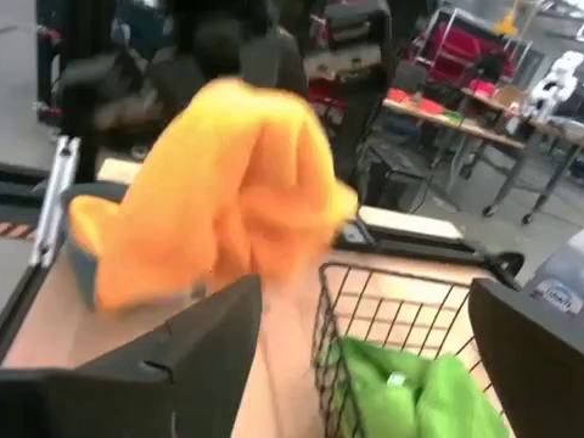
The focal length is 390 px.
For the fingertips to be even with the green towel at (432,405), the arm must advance 14cm.
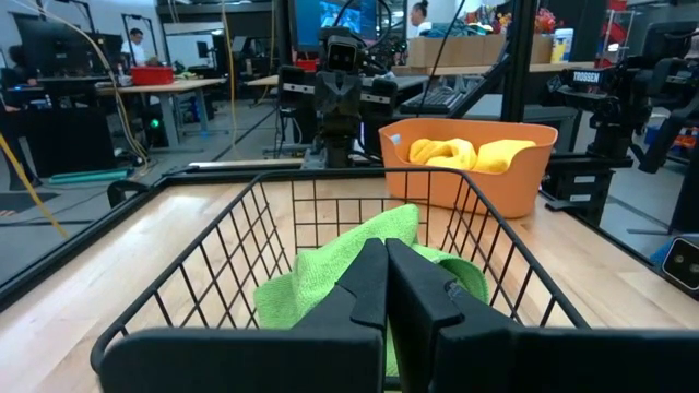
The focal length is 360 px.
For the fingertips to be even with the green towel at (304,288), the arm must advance 11cm.
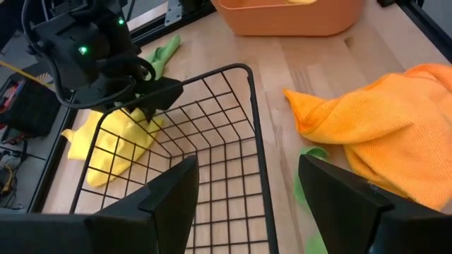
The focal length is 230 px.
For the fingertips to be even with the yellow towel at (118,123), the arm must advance 33cm.
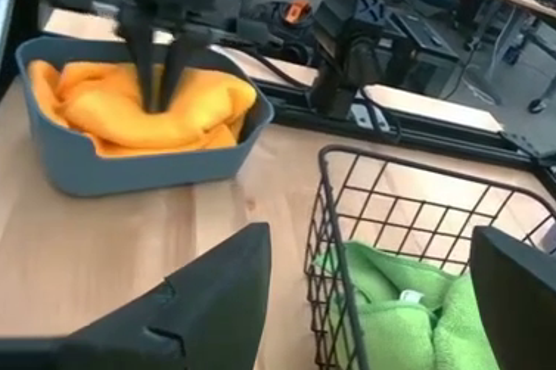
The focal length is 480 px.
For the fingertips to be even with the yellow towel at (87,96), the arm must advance 27cm.
